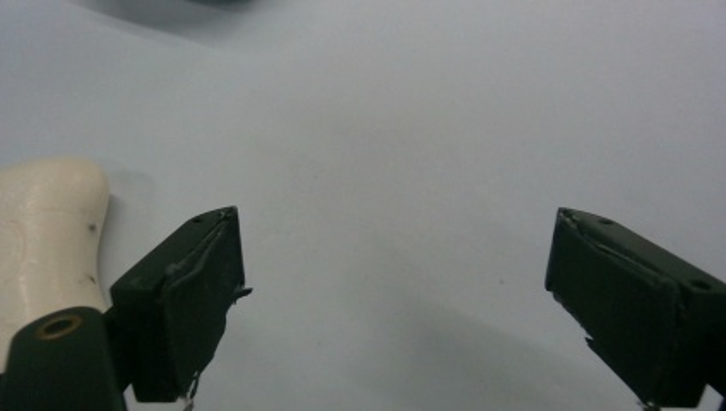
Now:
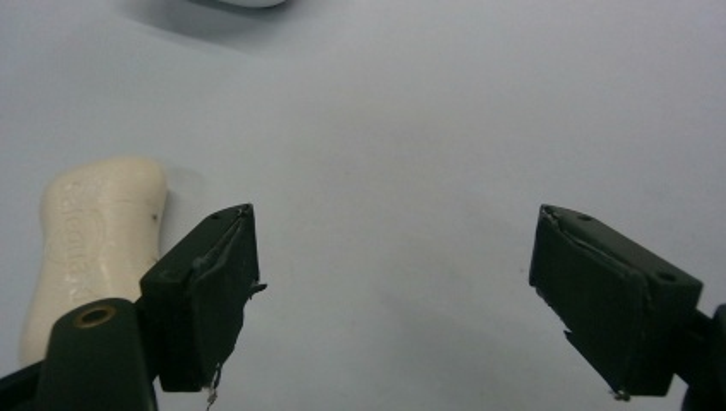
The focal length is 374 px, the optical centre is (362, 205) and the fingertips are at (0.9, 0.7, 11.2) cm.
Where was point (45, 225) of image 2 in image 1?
out of view
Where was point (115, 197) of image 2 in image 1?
[41, 206]
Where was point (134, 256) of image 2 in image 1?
[62, 274]
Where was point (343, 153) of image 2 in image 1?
[312, 154]
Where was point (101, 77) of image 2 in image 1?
[39, 68]
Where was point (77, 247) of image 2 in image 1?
out of view
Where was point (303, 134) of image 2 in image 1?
[268, 134]
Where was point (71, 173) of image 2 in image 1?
out of view
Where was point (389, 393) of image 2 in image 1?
out of view
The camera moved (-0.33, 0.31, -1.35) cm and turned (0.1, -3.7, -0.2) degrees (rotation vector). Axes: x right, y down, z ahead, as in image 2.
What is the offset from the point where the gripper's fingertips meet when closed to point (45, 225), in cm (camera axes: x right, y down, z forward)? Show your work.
Same point in image 1: out of view, so can't triangulate
Estimated depth ≈ 14.3 cm
Right of the camera ≈ -12.3 cm
Down from the camera ≈ 0.8 cm
Offset = (right, down, depth) − fingertips = (-12.3, 0.8, 14.3) − (0.9, 0.7, 11.2) = (-13.2, 0.1, 3.1) cm
Between the fingers? no
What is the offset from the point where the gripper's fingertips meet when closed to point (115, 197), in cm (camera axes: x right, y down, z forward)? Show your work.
Same point in image 1: (41, 206)
Lens distortion: small
Without the rotation = (41, 206) rotated by (-0.1, 3.7, 0.2) degrees = (81, 206)
Shift in x = 81 − 115 = -34 px
Pixels from centre = 81 − 362 = -281 px
Depth = (focal length × move right − pixels from centre × move ahead) / shift = (374 × (-0.33) − (-281) × (-1.35)) / (-34) = (-123.42 − 379.35) / (-34) = -502.77 / (-34) = 14.8 cm
Right of the camera = (x − centre x) × depth / focal length = (115 − 362) × 14.8 / 374 = -9.8 cm
Down from the camera = (y − centre y) × depth / focal length = (197 − 205) × 14.8 / 374 = -0.3 cm
Offset = (right, down, depth) − fingertips = (-9.8, -0.3, 14.8) − (0.9, 0.7, 11.2) = (-10.7, -1.0, 3.6) cm
Between the fingers? no
